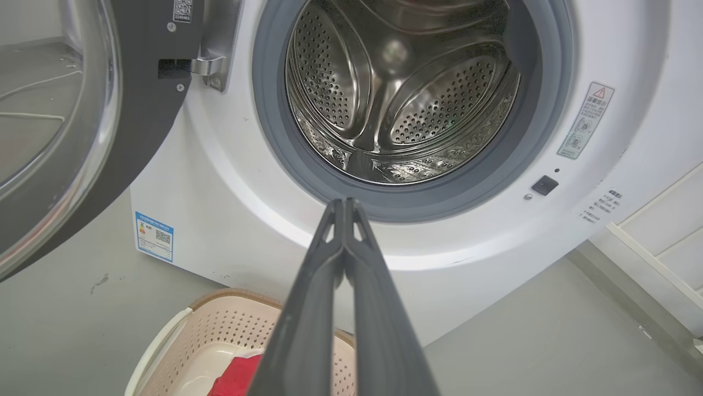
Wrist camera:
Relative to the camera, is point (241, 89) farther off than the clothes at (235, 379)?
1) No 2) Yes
1
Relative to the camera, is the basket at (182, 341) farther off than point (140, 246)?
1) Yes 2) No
2
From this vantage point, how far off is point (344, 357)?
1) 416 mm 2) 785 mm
1
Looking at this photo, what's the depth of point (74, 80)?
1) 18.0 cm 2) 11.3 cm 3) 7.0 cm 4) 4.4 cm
1
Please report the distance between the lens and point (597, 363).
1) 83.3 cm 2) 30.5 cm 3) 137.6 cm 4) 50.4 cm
1
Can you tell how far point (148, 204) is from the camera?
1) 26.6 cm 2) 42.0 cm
2
